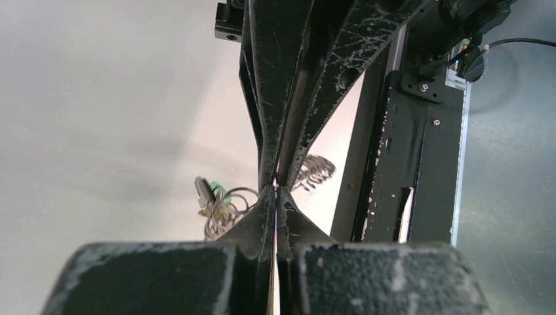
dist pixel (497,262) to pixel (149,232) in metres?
About 0.437 m.

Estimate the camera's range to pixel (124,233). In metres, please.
About 0.306 m.

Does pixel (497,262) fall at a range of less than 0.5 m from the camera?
Yep.

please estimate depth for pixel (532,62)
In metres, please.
About 0.470 m.

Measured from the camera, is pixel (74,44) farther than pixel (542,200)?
Nope.

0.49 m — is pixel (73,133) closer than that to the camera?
Yep.

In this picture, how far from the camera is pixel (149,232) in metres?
About 0.310 m.

